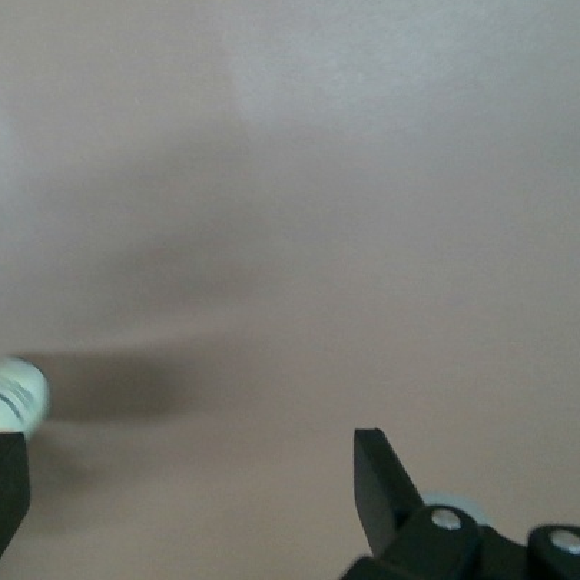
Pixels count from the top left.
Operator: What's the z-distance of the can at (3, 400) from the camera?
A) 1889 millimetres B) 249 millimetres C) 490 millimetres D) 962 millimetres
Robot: C) 490 millimetres
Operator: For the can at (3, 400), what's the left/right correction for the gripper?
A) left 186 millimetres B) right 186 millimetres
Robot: A) left 186 millimetres
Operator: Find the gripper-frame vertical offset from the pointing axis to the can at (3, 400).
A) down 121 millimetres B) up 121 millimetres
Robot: A) down 121 millimetres
